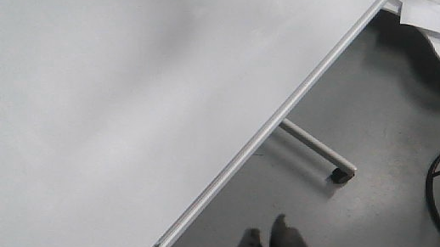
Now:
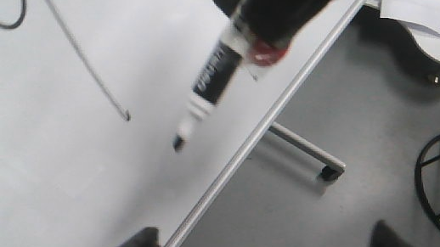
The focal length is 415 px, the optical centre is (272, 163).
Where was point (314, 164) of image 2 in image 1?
[325, 165]
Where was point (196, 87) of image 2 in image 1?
moved
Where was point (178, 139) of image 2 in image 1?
moved
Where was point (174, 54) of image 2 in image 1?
[193, 32]
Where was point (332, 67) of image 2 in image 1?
[348, 71]
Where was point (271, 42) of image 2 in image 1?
moved
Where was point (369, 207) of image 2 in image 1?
[377, 213]
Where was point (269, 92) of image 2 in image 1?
[286, 81]
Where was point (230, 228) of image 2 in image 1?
[236, 224]
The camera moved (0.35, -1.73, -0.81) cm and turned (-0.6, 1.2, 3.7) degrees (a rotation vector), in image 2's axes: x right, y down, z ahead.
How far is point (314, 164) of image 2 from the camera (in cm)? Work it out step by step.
Match in image 1: (325, 165)
Lens distortion: small
Corrected for the turn = (325, 165) rotated by (0.6, -1.2, -3.7) degrees = (316, 158)
Shift in y = 158 - 164 = -6 px, too small to triangulate
Depth ~ 133.2 cm
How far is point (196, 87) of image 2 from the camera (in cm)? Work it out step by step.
Match in image 1: it moved, so can't triangulate
Depth ~ 20.8 cm
